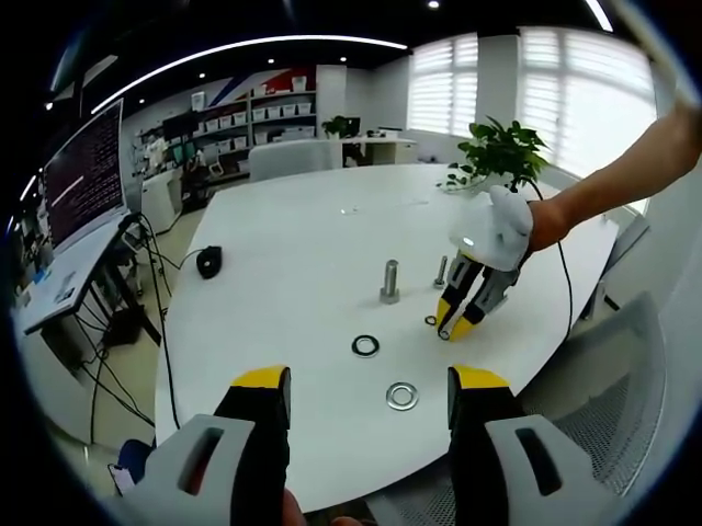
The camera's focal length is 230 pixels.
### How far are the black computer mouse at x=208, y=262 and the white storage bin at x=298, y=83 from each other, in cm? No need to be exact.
493

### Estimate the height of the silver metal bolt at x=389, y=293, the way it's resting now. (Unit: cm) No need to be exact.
7

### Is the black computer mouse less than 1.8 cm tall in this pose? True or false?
false

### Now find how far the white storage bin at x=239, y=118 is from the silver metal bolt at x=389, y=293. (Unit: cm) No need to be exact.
492

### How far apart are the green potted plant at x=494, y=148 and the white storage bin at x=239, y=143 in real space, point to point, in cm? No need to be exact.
457

